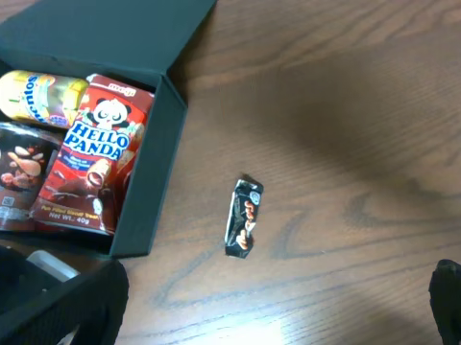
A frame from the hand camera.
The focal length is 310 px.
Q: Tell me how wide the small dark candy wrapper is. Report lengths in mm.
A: 30 mm
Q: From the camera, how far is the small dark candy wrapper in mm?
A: 345 mm
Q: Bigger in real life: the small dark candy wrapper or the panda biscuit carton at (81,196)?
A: The panda biscuit carton
